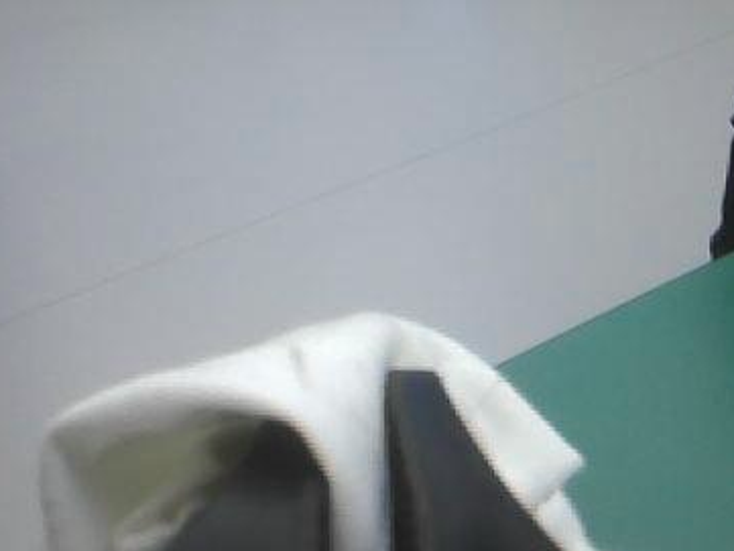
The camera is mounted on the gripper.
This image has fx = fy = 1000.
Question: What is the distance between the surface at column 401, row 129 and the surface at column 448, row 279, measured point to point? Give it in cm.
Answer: Approx. 76.3 centimeters.

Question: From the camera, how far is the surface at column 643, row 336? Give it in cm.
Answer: Approx. 93.2 centimeters.

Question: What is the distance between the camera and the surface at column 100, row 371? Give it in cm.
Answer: Approx. 221.6 centimeters.

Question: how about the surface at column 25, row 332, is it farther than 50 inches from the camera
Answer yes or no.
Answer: Yes.

